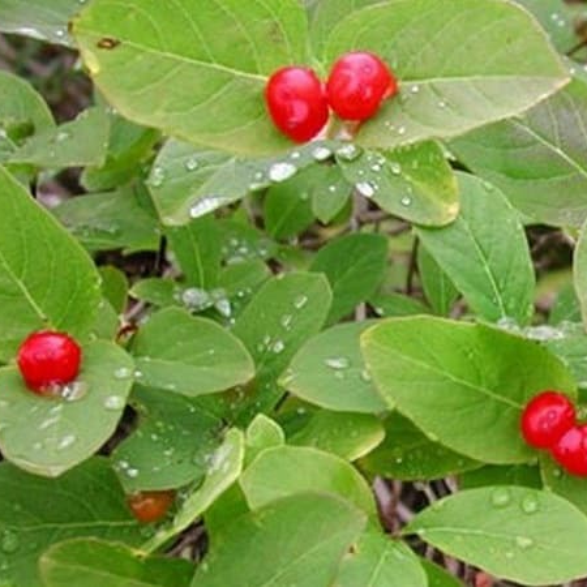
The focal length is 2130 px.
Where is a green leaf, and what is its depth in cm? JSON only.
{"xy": [461, 382], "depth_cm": 23.7}
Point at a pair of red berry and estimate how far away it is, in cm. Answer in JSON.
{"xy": [338, 94], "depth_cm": 24.1}
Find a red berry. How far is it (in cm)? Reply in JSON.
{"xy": [296, 103], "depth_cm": 24.0}
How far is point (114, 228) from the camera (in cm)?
29.2
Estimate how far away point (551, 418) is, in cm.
24.0
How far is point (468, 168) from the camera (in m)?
0.259
